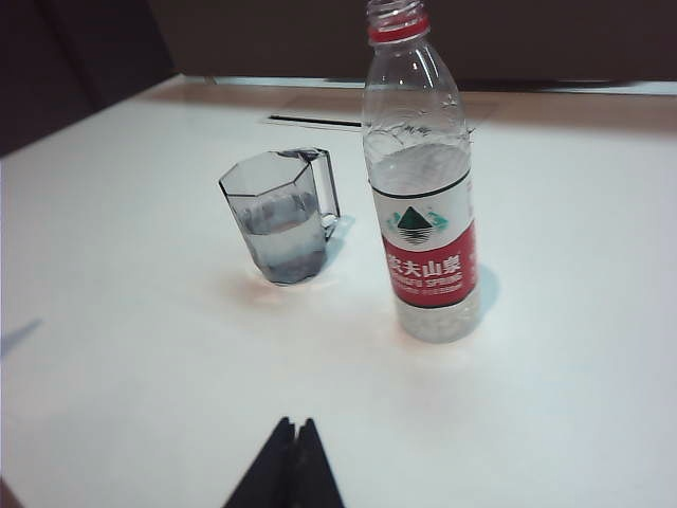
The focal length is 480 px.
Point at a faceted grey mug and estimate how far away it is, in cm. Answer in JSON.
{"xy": [280, 193], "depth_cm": 38.3}
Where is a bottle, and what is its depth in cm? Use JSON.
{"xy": [415, 131], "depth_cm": 26.2}
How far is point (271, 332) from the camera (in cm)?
40.1
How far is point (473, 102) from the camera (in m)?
0.689
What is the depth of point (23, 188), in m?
0.818
